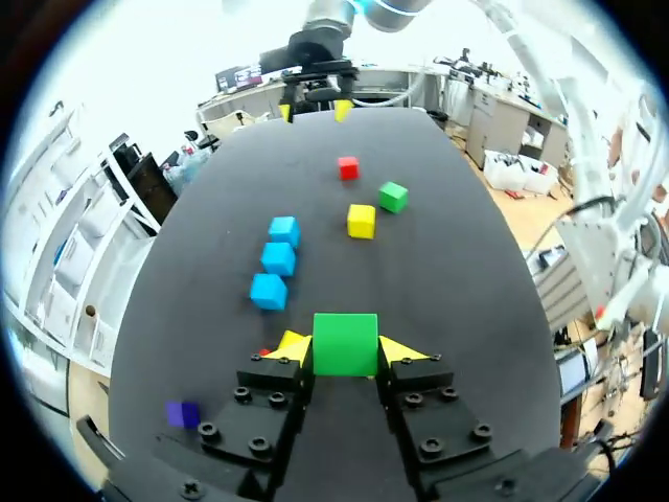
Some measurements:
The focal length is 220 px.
### Need depth of the green cube at 345,342 from the camera.
Somewhere near 0.097 metres.

### open gripper how much for the yellow cube at 361,220?
I'd estimate 0.034 metres.

### Find the distance between the yellow cube at 361,220 and the camera.
I'd estimate 0.271 metres.

